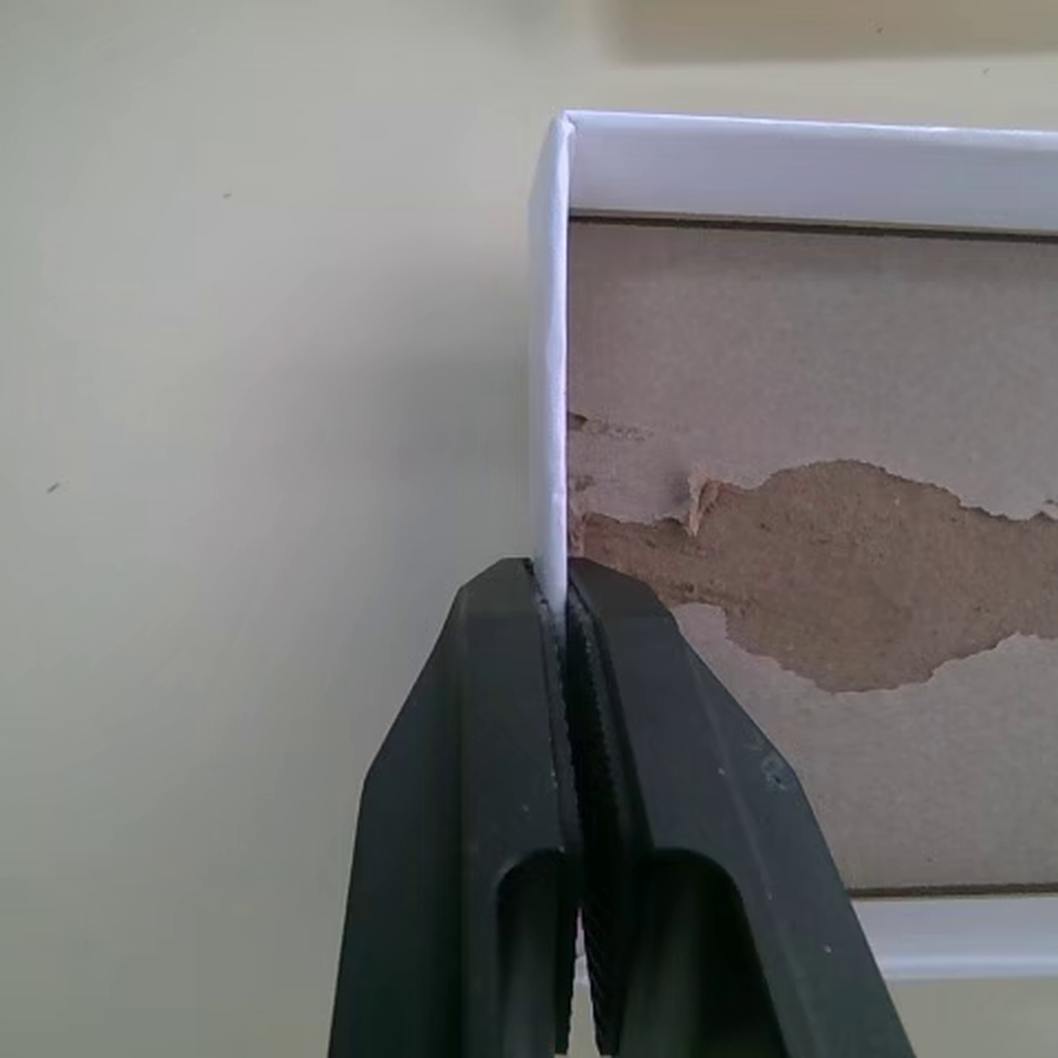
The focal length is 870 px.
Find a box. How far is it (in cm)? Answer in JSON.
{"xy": [858, 369], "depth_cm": 11.2}
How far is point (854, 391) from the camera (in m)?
0.11
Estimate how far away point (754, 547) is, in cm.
10.9
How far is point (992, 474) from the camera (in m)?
0.11
